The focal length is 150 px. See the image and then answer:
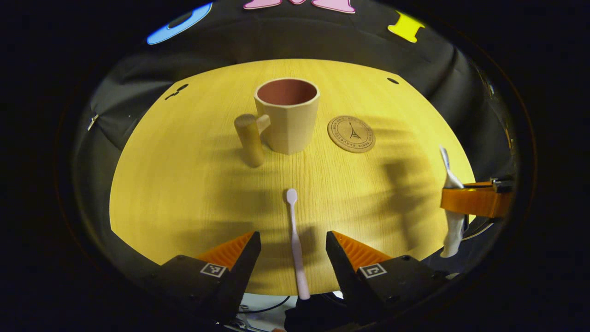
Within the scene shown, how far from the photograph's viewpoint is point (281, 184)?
0.656 ft

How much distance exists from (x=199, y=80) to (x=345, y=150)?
1.886ft

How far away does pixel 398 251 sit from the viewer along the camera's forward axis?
0.482ft

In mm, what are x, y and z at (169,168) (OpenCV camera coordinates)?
(-239, -4, 207)

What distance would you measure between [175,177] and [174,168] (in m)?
0.02

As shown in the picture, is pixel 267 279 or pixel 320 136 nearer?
pixel 267 279

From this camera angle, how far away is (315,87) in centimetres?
15.4

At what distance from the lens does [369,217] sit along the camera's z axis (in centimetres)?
17.8

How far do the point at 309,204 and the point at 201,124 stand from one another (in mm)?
280

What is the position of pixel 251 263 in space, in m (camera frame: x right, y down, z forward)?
(-0.037, 0.093, 0.102)

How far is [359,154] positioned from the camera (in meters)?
0.23

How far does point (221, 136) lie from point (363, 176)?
0.834 ft

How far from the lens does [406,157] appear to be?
227mm

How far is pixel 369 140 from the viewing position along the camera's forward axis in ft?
0.79

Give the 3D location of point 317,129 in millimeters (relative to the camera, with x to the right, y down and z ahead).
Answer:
(41, -80, 247)

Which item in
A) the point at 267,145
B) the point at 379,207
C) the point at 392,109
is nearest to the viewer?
the point at 379,207

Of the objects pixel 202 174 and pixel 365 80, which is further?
pixel 365 80

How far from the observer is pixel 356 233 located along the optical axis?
16.8 cm

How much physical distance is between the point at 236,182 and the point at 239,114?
0.17 metres

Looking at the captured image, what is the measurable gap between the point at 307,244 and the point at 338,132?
20.6 centimetres

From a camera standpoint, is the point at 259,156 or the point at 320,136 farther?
the point at 320,136

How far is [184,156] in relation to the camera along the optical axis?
0.721 feet

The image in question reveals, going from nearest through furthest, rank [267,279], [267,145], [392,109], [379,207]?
[267,279] < [379,207] < [267,145] < [392,109]
